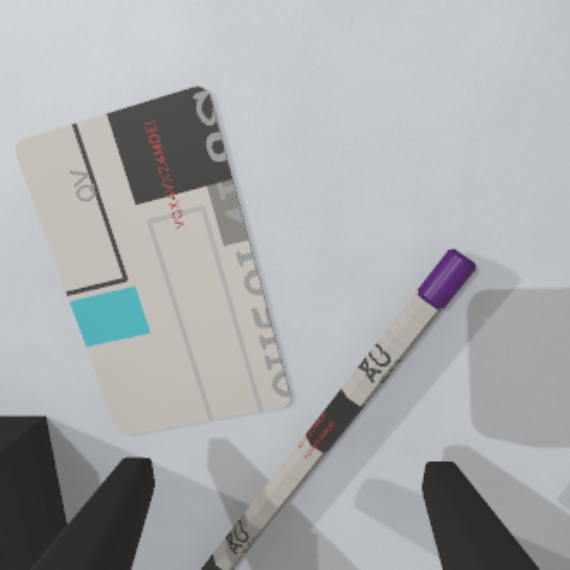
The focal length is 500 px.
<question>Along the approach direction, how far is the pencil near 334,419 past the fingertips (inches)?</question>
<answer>0.7 inches</answer>
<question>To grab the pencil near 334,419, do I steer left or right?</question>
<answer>right</answer>
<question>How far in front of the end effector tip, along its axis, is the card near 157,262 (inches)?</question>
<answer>1.5 inches</answer>
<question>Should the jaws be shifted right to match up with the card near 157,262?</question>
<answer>no</answer>
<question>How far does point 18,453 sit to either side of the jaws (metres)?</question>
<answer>left 0.075 metres</answer>
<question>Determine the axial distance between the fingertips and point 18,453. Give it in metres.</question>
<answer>0.018 metres</answer>
